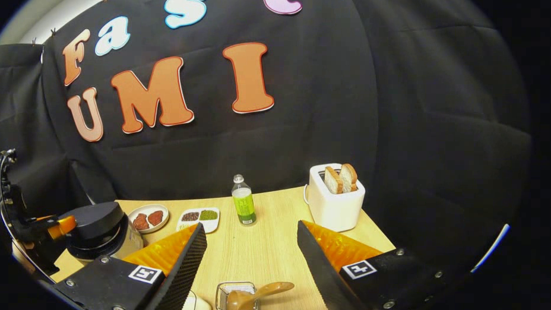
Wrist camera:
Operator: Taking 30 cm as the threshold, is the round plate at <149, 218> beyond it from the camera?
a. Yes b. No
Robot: a.
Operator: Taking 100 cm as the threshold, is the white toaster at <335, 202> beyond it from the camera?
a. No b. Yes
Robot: a.
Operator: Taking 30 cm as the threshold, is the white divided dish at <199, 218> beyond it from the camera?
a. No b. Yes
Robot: b.
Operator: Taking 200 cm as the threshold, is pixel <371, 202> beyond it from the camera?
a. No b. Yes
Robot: a.
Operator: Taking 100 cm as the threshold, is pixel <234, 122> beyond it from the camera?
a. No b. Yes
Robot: a.
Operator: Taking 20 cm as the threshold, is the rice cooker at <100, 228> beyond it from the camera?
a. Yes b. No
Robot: a.
